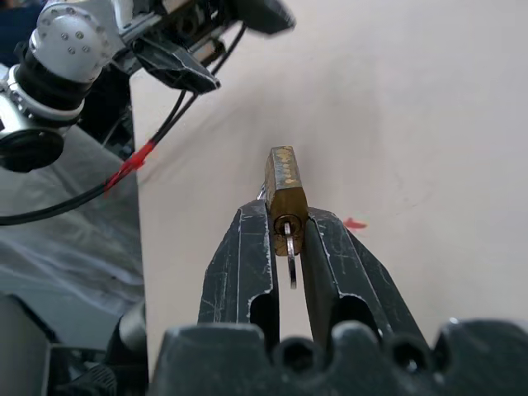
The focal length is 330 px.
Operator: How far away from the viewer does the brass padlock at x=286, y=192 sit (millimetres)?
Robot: 87
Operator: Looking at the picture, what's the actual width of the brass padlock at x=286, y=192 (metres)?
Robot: 0.011
